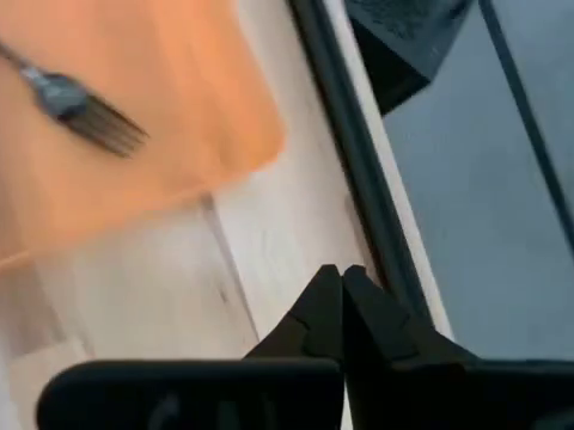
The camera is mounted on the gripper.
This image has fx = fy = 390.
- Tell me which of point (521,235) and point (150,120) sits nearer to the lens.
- Pretty sure it's point (150,120).
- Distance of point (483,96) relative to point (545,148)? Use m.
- Straight line: 0.35 m.
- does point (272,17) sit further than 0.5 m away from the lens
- No.
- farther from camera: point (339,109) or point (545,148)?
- Point (545,148) is deeper.
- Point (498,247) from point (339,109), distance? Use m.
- Best guess: 1.33 m.
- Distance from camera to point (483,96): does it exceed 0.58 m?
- Yes.
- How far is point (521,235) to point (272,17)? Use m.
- About 1.46 m.
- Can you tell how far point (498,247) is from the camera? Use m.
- I'd say 1.37 m.
